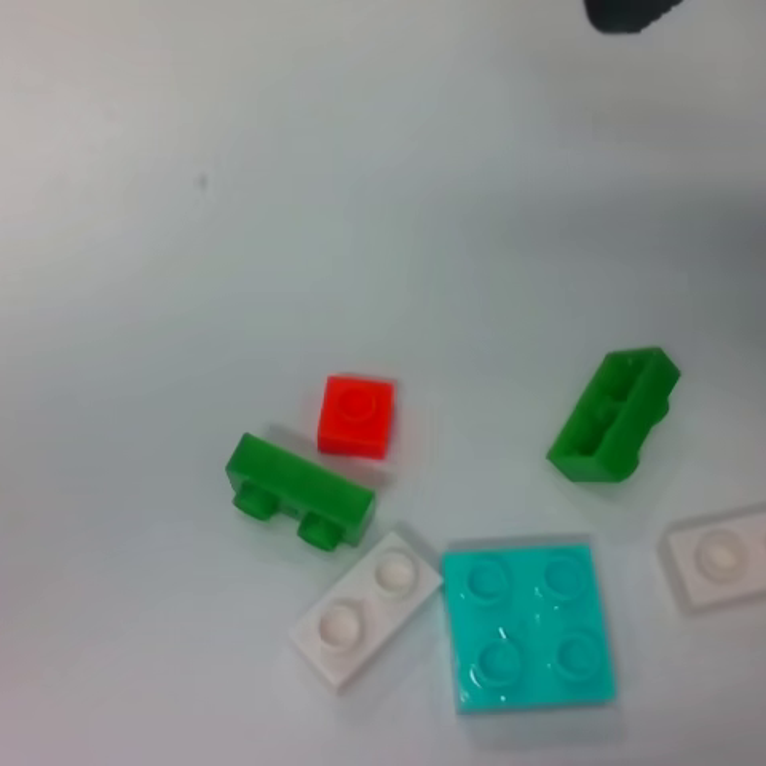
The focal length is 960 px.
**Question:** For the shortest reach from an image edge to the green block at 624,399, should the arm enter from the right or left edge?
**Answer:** right

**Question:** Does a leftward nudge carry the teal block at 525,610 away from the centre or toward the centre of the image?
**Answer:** toward the centre

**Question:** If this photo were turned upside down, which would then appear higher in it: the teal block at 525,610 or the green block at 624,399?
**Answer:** the teal block

